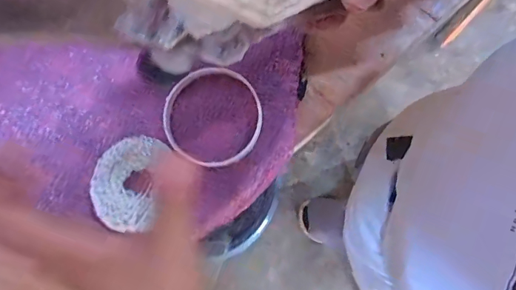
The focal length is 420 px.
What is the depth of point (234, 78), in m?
0.37
